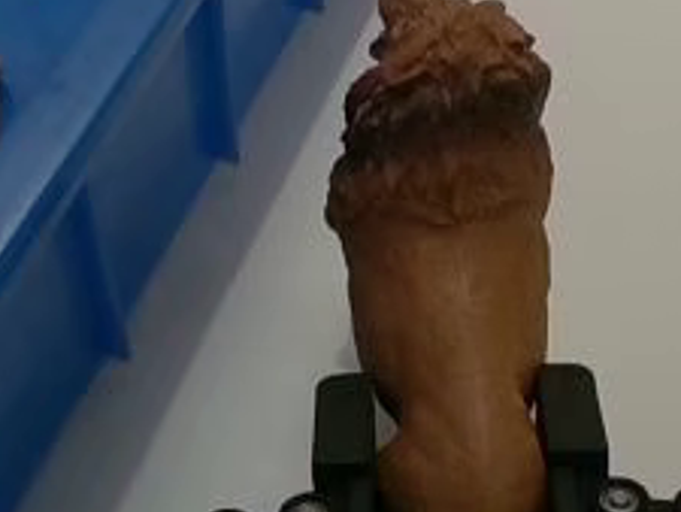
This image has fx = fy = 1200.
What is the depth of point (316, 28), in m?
0.269
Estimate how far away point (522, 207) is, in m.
0.169
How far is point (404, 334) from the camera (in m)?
0.163
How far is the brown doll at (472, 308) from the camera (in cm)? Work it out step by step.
True span ~ 2.8 cm
Endpoints: (349, 305), (546, 310)
Apparent span = sqrt((546 - 349)**2 + (310 - 305)**2) = 197 px
Depth = focal length * true span / apparent span = 1200 * 2.8 / 197 = 17.1 cm
